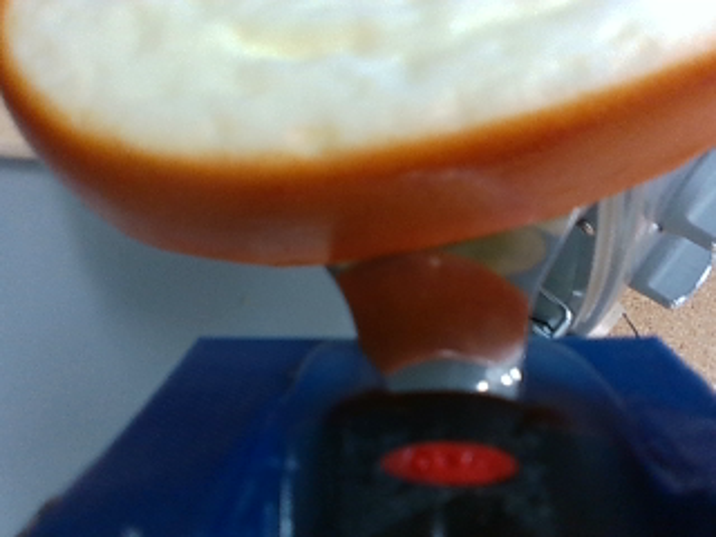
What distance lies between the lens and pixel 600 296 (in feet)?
0.897

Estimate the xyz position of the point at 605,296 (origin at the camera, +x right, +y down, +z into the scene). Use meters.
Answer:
(0.094, 0.012, 0.275)

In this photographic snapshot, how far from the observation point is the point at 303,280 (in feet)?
0.540

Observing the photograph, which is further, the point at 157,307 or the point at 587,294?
the point at 587,294

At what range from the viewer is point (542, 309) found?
11.06 inches

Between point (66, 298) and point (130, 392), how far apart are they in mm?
29

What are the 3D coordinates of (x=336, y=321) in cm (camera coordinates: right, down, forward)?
(-0.8, 1.3, 16.1)

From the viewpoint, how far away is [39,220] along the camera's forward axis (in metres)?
0.173

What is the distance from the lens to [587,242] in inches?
8.90

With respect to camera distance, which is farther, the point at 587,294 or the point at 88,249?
the point at 587,294

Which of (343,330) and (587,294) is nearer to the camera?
(343,330)

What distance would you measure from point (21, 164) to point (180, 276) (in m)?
0.053

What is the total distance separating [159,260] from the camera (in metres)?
0.168

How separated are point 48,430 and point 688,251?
256 millimetres

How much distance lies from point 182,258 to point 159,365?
1.04 inches

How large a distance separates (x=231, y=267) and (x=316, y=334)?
0.027m

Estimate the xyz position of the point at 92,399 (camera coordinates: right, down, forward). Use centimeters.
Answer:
(-6.4, 3.1, 16.0)

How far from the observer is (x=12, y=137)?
163 millimetres

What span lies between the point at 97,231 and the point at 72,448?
0.171 ft

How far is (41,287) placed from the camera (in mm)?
168

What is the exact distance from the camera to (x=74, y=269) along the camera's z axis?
169 mm
